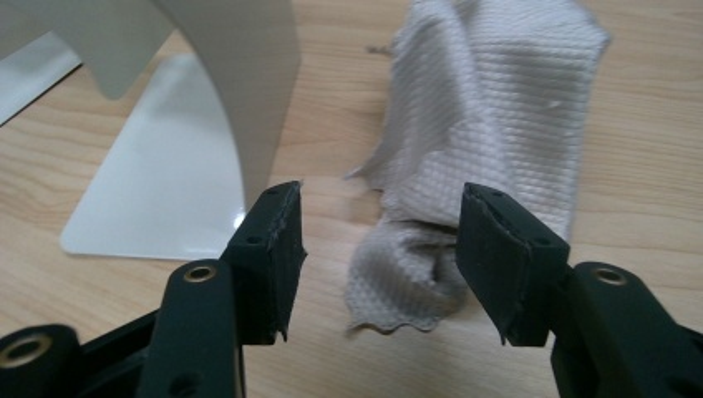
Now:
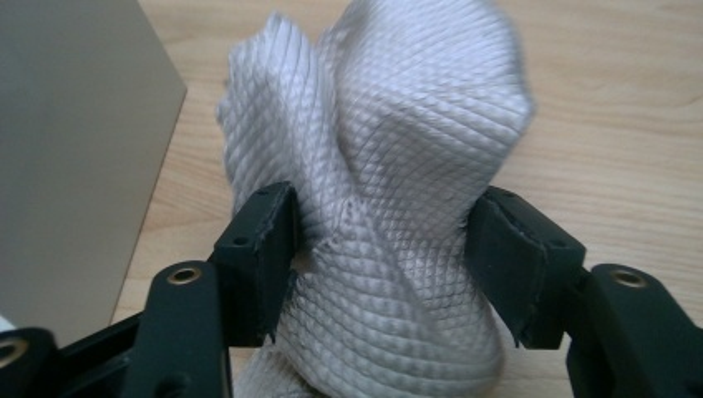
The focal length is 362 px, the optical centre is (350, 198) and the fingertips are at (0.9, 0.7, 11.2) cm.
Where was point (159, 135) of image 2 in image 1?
[284, 87]
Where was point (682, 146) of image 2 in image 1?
[688, 107]
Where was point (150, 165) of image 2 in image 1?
[277, 107]
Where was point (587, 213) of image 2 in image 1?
[614, 147]
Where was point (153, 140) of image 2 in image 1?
[279, 90]
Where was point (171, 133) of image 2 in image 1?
[292, 87]
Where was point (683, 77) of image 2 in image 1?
[692, 61]
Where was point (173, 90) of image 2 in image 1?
[292, 58]
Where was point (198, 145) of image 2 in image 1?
[313, 94]
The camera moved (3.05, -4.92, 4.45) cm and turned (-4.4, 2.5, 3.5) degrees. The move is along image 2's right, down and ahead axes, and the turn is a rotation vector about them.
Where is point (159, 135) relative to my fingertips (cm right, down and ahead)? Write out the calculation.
Same point in image 1: (284, 87)
Lens distortion: small
With the camera's turn undone = (284, 87) rotated by (4.4, -2.5, -3.5) degrees = (258, 60)
Parallax in x = 258 − 159 = 99 px
Pixels from centre = 258 − 350 = -92 px
Depth = (focal length × move right − pixels from centre × move ahead) ÷ parallax = (362 × 3.05 − (-92) × 4.45) ÷ 99 = (1104.1 − (-409.4)) ÷ 99 = 1513.5 ÷ 99 = 15.3 cm
Right of the camera = (x − centre x) × depth ÷ focal length = (159 − 350) × 15.3 ÷ 362 = -8.1 cm
Down from the camera = (y − centre y) × depth ÷ focal length = (135 − 198) × 15.3 ÷ 362 = -2.7 cm
Offset = (right, down, depth) − fingertips = (-8.1, -2.7, 15.3) − (0.9, 0.7, 11.2) = (-9.0, -3.4, 4.1) cm
Is that point where the fingertips would close? no
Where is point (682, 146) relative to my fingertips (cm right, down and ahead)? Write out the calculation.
Same point in image 1: (688, 107)
Lens distortion: small
With the camera's turn undone = (688, 107) rotated by (4.4, -2.5, -3.5) degrees = (660, 61)
Parallax in y = 61 − 146 = -85 px
Pixels from centre = 61 − 198 = -137 px
Depth = (focal length × move down − pixels from centre × move ahead) ÷ parallax = (362 × (-4.92) − (-137) × 4.45) ÷ (-85) = (-1781.04 − (-609.65)) ÷ (-85) = -1171.39 ÷ (-85) = 13.8 cm
Right of the camera = (x − centre x) × depth ÷ focal length = (682 − 350) × 13.8 ÷ 362 = 12.7 cm
Down from the camera = (y − centre y) × depth ÷ focal length = (146 − 198) × 13.8 ÷ 362 = -2.0 cm
Offset = (right, down, depth) − fingertips = (12.7, -2.0, 13.8) − (0.9, 0.7, 11.2) = (11.8, -2.7, 2.6) cm
Is that point where the fingertips would close? no
